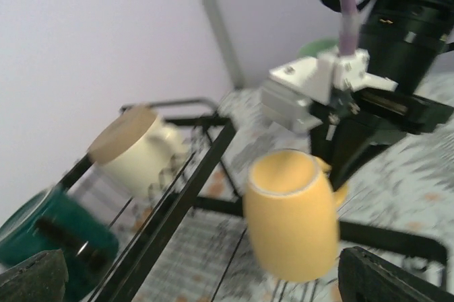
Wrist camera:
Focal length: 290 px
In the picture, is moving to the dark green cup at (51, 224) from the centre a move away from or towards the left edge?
towards

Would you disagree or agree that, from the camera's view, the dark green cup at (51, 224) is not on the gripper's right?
agree

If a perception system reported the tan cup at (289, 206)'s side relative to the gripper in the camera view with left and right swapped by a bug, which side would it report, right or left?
left

